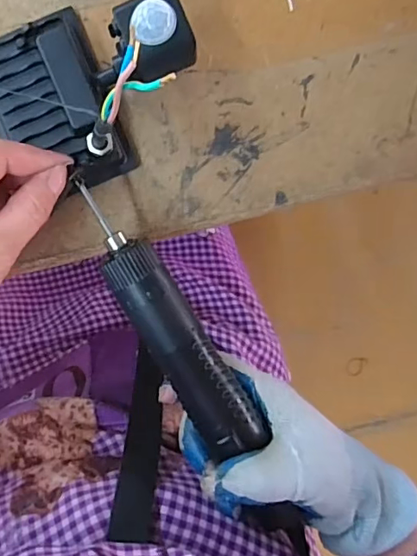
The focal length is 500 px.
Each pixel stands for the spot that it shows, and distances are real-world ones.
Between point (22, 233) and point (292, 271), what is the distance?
1.00 m

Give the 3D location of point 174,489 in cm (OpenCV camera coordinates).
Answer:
(-2.5, 13.8, 33.6)

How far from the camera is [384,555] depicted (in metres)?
0.33

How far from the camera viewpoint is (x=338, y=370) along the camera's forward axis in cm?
123.9

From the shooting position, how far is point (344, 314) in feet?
4.03

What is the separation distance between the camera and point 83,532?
306 millimetres

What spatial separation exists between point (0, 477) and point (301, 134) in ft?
1.08

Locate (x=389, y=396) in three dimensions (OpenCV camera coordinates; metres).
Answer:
(0.388, 0.264, 1.241)

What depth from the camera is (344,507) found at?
0.31 meters

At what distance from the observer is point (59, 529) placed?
30.9 cm

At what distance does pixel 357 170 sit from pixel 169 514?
250 millimetres

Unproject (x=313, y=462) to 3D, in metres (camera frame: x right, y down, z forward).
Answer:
(0.054, 0.100, 0.296)

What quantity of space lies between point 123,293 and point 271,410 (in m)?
0.12

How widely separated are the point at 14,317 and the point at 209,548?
32.5 centimetres

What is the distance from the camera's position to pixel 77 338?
518 mm

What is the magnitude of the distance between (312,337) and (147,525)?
96.1 centimetres

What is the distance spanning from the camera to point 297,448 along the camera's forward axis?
300 mm

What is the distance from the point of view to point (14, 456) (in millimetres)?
378
